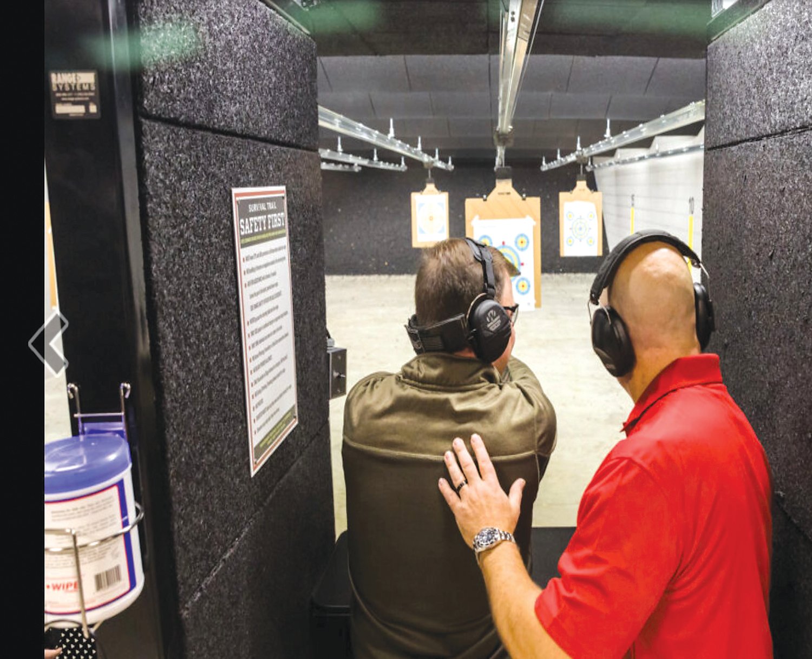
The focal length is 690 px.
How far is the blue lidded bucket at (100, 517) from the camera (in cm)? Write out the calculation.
Opposite edges: (93, 433), (93, 627)
True size ≈ 21.7 cm
Size in the image = 627 - 433 = 194 px
Depth = focal length · true size / size in the image = 690 · 21.7 / 194 = 77.2 cm
